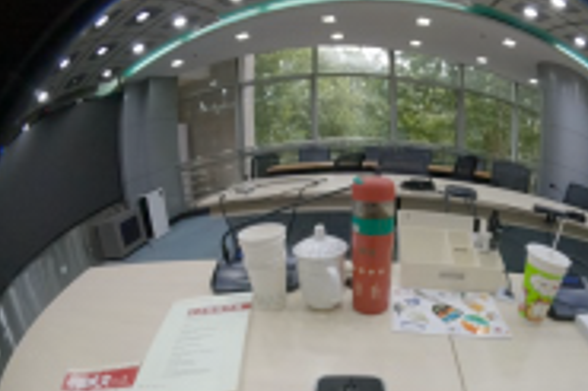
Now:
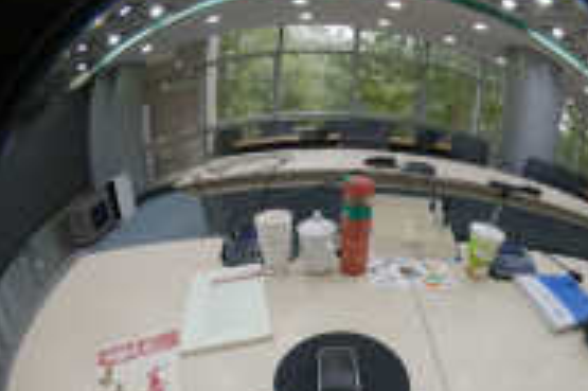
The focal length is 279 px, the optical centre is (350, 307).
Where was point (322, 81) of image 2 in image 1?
[362, 110]
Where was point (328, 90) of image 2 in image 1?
[369, 120]
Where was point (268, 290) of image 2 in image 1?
[251, 329]
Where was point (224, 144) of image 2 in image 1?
[261, 168]
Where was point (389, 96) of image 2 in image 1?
[428, 126]
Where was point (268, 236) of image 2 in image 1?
[254, 257]
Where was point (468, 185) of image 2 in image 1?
[512, 211]
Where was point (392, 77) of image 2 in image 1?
[430, 106]
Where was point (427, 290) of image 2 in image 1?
[468, 337]
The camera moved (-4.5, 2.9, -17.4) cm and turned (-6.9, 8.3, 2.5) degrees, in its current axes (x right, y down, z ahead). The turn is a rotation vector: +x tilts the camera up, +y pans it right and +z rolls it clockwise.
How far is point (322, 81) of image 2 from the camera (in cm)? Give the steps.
Same point in image 1: (362, 110)
Lens distortion: too large to triangulate
Depth ≈ 359.9 cm
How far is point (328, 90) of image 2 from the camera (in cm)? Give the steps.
Same point in image 1: (369, 120)
Lens distortion: too large to triangulate
Depth ≈ 374.3 cm
